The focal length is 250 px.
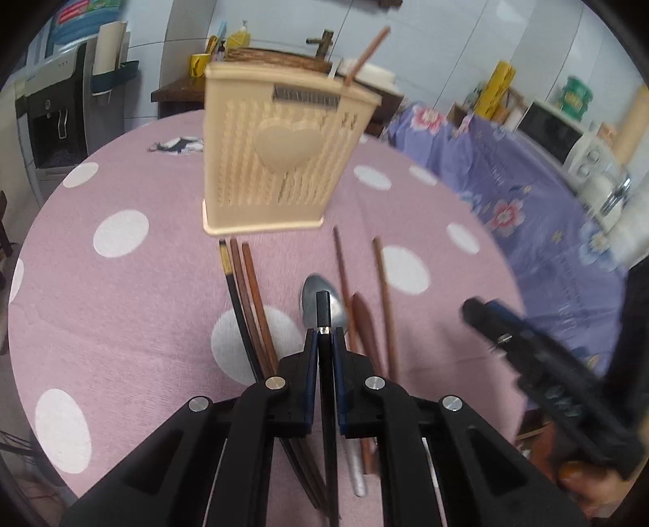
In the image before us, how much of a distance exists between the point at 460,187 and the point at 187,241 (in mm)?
1017

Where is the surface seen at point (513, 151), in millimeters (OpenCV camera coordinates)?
(734, -471, 675)

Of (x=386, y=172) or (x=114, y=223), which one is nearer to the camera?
(x=114, y=223)

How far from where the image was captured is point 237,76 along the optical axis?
12.0 centimetres

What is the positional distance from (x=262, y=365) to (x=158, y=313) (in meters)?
0.10

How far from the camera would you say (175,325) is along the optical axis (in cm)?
16.5

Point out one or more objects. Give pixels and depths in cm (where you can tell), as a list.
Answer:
- bench (121,304): 15.6 cm
- cream utensil holder (280,162): 19.4 cm
- black chopstick (323,312): 12.9 cm
- brown chopstick (367,52)

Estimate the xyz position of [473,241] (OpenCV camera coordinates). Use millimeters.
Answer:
(271, -56, 394)

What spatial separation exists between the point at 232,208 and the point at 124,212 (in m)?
0.14

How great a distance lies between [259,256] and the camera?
23.2 cm

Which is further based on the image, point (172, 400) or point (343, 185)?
point (343, 185)

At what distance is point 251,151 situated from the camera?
0.18 meters

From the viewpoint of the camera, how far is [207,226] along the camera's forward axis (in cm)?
23.0

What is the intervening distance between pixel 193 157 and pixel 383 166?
0.35 metres

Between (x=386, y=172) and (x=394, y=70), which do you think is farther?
(x=394, y=70)

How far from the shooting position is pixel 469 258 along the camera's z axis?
13.79 inches

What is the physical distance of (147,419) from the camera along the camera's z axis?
115 mm

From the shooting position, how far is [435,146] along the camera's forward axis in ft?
2.37
